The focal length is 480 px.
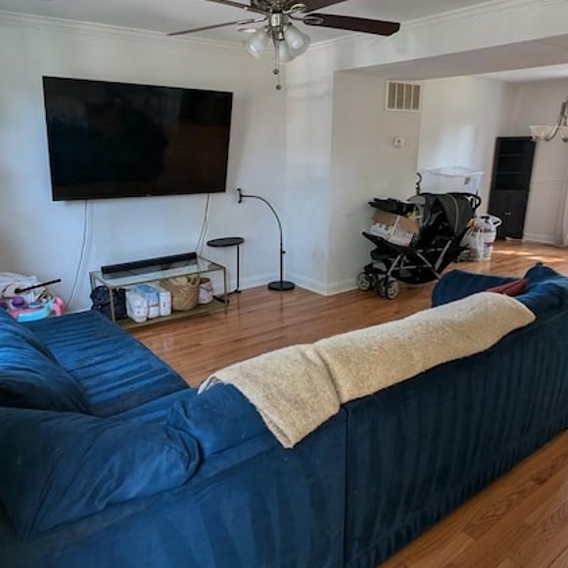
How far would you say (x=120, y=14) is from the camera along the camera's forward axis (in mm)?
3332

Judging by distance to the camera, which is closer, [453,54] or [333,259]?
[453,54]

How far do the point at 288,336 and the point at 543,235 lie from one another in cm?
557

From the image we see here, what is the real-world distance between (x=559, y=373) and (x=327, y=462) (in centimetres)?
145

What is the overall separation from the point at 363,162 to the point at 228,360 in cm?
258

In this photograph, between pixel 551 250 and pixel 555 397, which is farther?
pixel 551 250

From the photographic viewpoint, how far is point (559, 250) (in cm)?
694

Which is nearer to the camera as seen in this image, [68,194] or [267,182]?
[68,194]

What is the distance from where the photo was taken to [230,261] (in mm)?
4813

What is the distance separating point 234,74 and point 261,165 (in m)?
0.86

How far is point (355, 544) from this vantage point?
1564mm

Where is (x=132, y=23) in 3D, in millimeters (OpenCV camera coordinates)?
(-1136, -1948, 3586)

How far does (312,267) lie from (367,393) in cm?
358

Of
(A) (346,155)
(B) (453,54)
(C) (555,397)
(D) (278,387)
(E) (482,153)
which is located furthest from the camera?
(E) (482,153)

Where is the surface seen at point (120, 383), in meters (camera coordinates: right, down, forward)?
(-0.73, 0.45, 2.10)

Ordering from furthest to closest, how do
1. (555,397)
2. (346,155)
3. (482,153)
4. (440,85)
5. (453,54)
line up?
(482,153)
(440,85)
(346,155)
(453,54)
(555,397)

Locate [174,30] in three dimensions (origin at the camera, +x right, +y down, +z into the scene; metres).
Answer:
(-0.87, -2.01, 3.82)

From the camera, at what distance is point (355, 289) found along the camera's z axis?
5.03 m

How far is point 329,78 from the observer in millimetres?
4356

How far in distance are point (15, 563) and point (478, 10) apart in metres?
3.74

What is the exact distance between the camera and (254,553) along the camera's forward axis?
4.06 ft

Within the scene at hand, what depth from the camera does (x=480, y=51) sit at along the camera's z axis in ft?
11.1

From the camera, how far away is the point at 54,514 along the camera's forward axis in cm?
96
